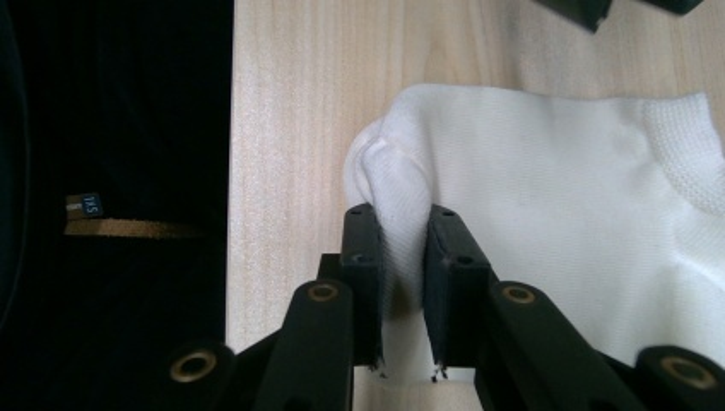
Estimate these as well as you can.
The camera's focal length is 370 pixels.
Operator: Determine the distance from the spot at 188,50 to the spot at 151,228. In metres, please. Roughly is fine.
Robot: 0.11
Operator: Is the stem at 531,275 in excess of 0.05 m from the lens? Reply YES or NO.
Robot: not visible
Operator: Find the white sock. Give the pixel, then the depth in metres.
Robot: 548,213, 0.10 m
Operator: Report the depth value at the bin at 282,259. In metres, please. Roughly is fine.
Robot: not found
